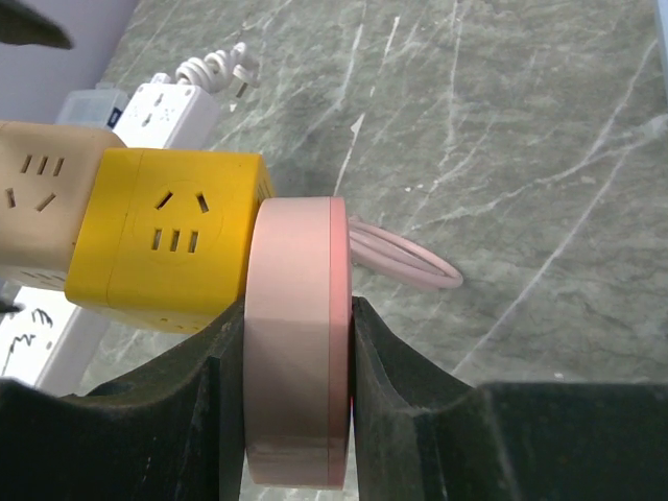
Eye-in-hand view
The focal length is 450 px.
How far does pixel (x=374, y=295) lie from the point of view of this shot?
~0.368 metres
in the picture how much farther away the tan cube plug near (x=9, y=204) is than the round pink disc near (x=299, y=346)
~0.039 metres
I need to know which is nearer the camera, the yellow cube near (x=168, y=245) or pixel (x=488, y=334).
the yellow cube near (x=168, y=245)
